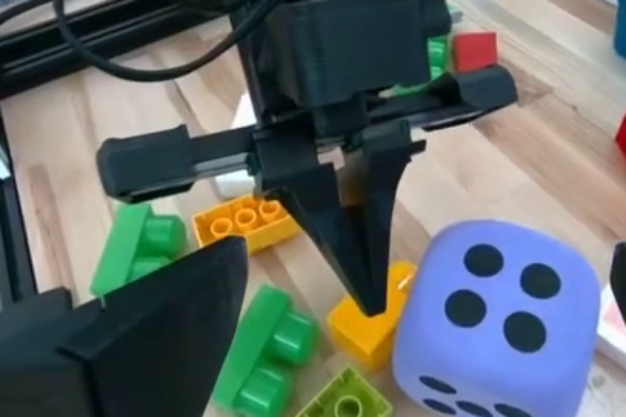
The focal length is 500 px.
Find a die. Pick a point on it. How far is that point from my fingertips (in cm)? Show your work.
Where the fingertips would meet: at (434, 260), depth ≈ 10.9 cm
Die: at (496, 339), depth ≈ 20.5 cm
Forward = object depth - fingertip depth = 20.5 - 10.9 = 9.6 cm
Right of the fingertips ≈ 3.4 cm
Down from the fingertips ≈ 4.9 cm
Total distance = √(forward² + right² + down²) = √(9.6² + 3.4² + 4.9²) = 11.3 cm
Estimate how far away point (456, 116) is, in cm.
24.2
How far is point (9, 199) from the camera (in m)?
0.377
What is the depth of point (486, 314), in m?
0.212
